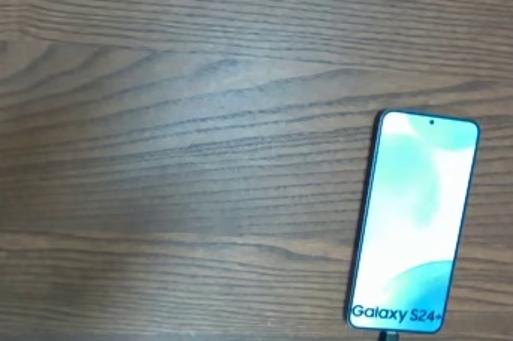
(1) The phone at x=424, y=144: how long (inches)?
Solution: 6.1 in.
(2) What is the depth value of the phone at x=424, y=144 (inches)?
Solution: 13.2 in.
